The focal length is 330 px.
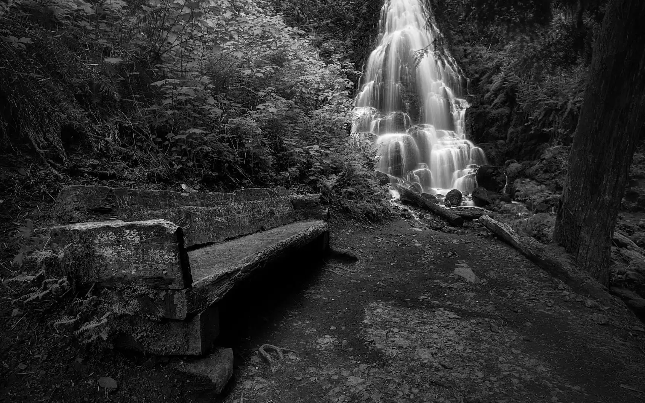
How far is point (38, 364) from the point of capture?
1.71 m

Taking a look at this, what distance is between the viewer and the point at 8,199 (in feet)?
7.84

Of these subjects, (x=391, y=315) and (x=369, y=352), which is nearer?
(x=369, y=352)

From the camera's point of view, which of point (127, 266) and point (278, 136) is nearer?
point (127, 266)

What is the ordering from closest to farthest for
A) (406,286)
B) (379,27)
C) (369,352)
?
(369,352) < (406,286) < (379,27)

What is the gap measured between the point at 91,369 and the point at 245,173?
352cm

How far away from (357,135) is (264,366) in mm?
8044

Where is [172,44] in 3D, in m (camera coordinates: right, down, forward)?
(-2.01, -2.10, 4.29)

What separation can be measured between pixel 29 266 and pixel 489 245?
6475 millimetres

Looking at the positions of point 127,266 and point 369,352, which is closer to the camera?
point 127,266

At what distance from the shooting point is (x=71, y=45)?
3254 millimetres

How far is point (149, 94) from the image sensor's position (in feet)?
13.6

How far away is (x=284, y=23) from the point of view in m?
14.0

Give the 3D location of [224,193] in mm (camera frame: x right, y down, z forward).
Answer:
(-1139, -99, 3782)

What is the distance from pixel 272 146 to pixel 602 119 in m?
5.00

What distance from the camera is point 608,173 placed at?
4.50 metres

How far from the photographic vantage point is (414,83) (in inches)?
644

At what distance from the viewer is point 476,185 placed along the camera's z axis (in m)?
12.3

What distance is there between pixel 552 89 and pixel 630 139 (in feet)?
30.0

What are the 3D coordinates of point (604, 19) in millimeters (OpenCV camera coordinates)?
(3836, -2477, 4467)

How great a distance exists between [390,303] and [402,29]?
61.0ft

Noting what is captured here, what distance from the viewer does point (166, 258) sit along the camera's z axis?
71.4 inches

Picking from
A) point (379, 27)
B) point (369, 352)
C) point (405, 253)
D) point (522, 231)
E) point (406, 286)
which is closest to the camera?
point (369, 352)
